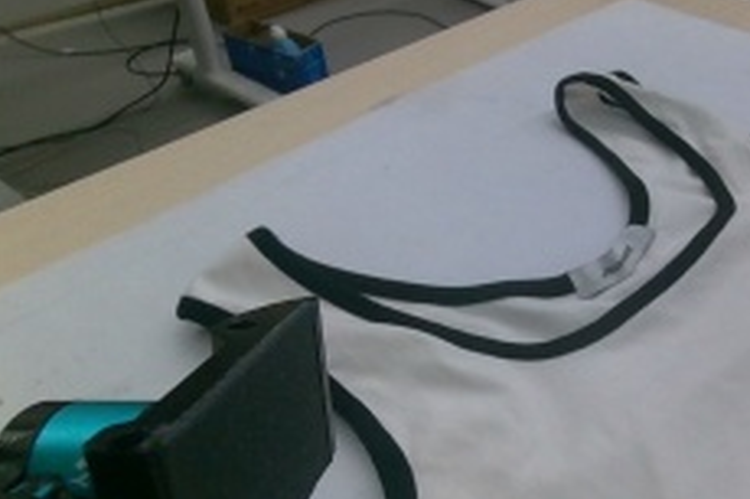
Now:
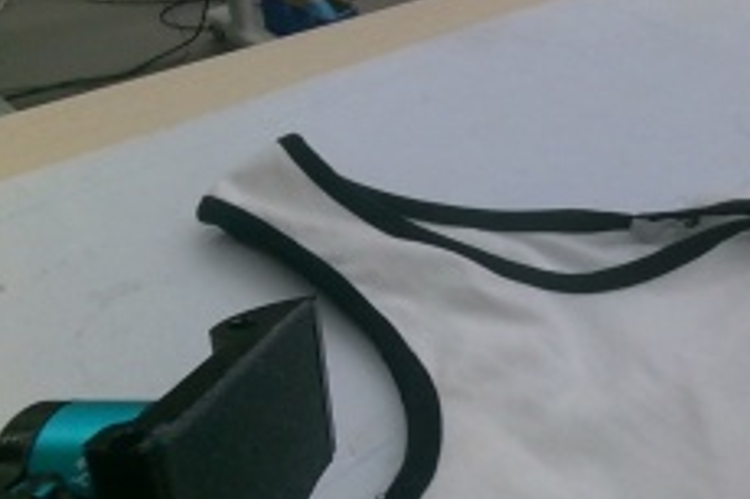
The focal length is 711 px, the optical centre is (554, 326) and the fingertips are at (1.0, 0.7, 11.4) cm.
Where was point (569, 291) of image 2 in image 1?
[527, 359]
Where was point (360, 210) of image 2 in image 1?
[330, 296]
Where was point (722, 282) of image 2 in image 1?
[669, 334]
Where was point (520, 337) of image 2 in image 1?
[485, 407]
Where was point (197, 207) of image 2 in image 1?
[176, 306]
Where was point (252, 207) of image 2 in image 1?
[228, 303]
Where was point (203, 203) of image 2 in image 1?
[182, 304]
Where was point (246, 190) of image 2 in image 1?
[221, 287]
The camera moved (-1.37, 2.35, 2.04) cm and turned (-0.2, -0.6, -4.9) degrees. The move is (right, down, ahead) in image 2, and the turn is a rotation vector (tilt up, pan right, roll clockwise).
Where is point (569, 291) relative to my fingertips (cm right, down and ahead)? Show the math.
Match in image 1: (527, 359)
Lens distortion: small
Corrected for the turn = (527, 359) rotated by (0.2, 0.6, 4.9) degrees = (532, 354)
Shift in y = 354 - 291 = 63 px
Pixels from centre = 354 - 326 = 28 px
Depth = (focal length × move down - pixels from centre × move ahead) / shift = (711 × 2.35 - 28 × 2.04) / 63 = (1670.85 - 57.12) / 63 = 1613.73 / 63 = 25.6 cm
Right of the camera = (x - centre x) × depth / focal length = (569 - 554) × 25.6 / 711 = 0.5 cm
Down from the camera = (y - centre y) × depth / focal length = (291 - 326) × 25.6 / 711 = -1.3 cm
Offset = (right, down, depth) - fingertips = (0.5, -1.3, 25.6) - (1.0, 0.7, 11.4) = (-0.5, -2.0, 14.2) cm
Would the fingertips close on that exact spot? no
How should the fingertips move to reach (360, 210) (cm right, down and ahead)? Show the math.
Match in image 1: (330, 296)
Lens distortion: small
Corrected for the turn = (330, 296) rotated by (0.2, 0.6, 4.9) degrees = (342, 275)
Shift in y = 275 - 210 = 65 px
Pixels from centre = 275 - 326 = -51 px
Depth = (focal length × move down - pixels from centre × move ahead) / shift = (711 × 2.35 - (-51) × 2.04) / 65 = (1670.85 - (-104.04)) / 65 = 1774.89 / 65 = 27.3 cm
Right of the camera = (x - centre x) × depth / focal length = (360 - 554) × 27.3 / 711 = -7.4 cm
Down from the camera = (y - centre y) × depth / focal length = (210 - 326) × 27.3 / 711 = -4.5 cm
Offset = (right, down, depth) - fingertips = (-7.4, -4.5, 27.3) - (1.0, 0.7, 11.4) = (-8.4, -5.2, 15.9) cm
Would the fingertips close on that exact spot? no
